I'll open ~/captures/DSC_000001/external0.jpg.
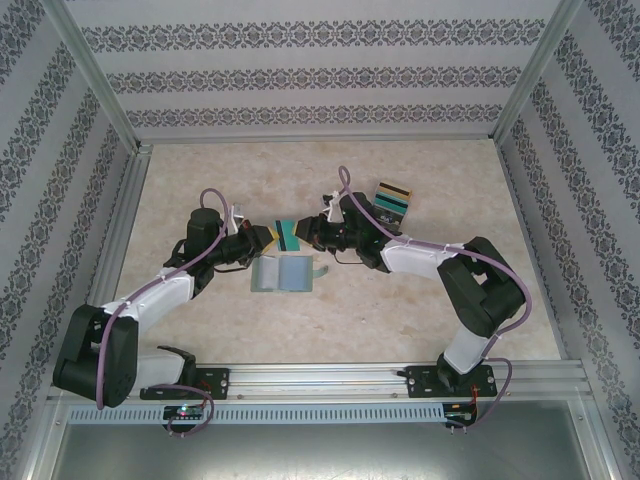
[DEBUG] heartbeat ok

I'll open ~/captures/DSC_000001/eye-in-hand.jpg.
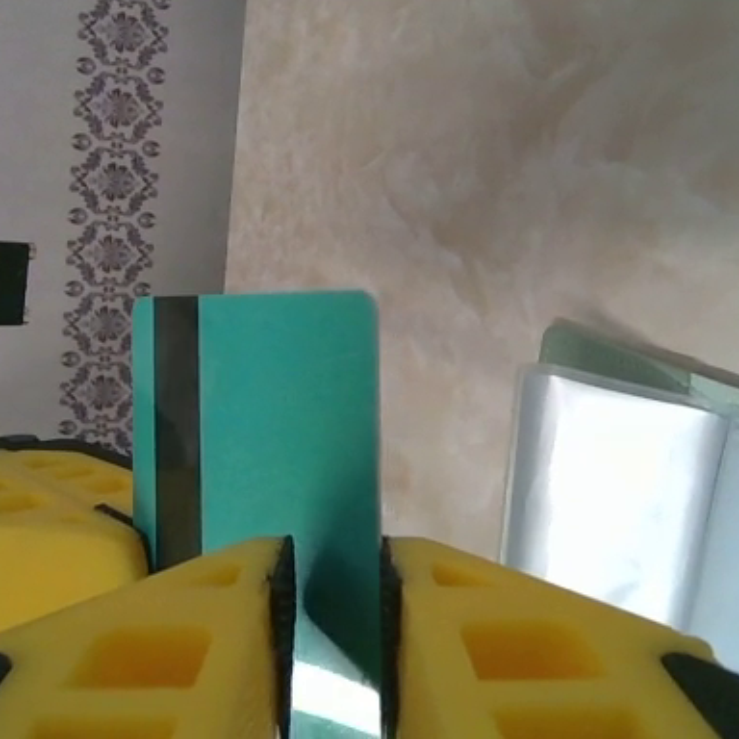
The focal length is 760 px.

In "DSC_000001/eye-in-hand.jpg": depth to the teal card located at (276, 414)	10.1 cm
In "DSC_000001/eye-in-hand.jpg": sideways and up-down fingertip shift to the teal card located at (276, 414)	0.8 cm left; 1.3 cm up
